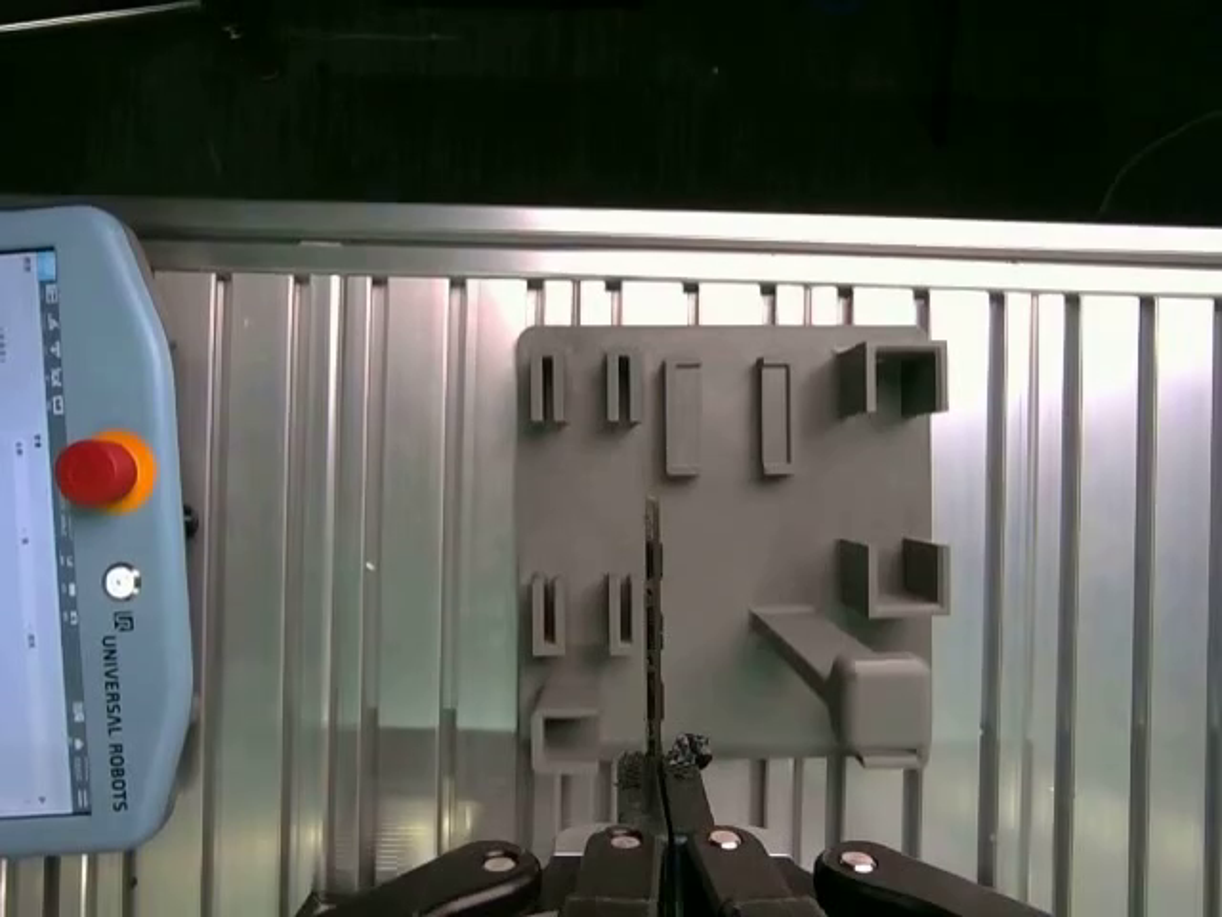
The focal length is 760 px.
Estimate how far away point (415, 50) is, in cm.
115.9
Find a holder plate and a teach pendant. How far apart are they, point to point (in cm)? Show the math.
Holder plate: at (728, 556), depth: about 37.7 cm
Teach pendant: at (88, 575), depth: about 33.8 cm
Difference across the image: about 29.4 cm
Depth difference = 37.7 - 33.8 = 3.9 cm
Total distance = sqrt(difference across the image^2 + depth difference^2) = sqrt(29.4^2 + 3.9^2) = 29.7 cm
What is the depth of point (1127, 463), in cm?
38.8
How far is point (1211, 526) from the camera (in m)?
0.388
